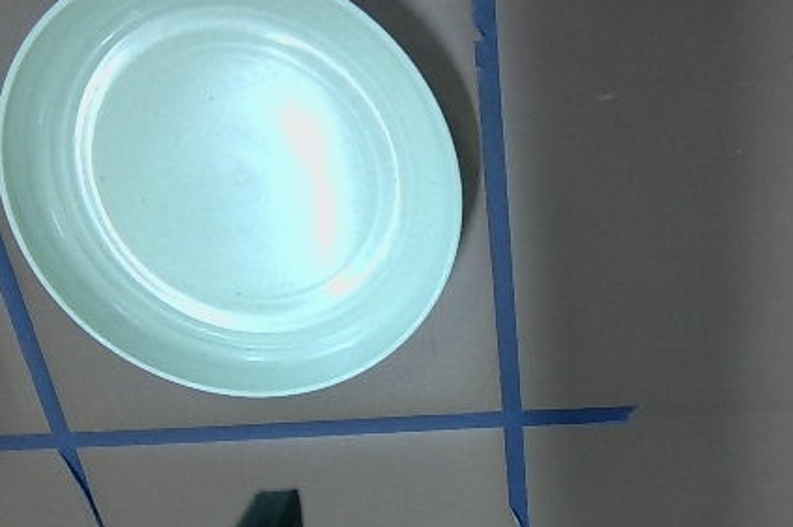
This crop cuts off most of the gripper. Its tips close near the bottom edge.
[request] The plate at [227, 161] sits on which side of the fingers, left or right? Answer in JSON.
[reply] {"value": "left"}
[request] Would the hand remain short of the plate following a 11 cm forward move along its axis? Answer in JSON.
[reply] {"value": true}
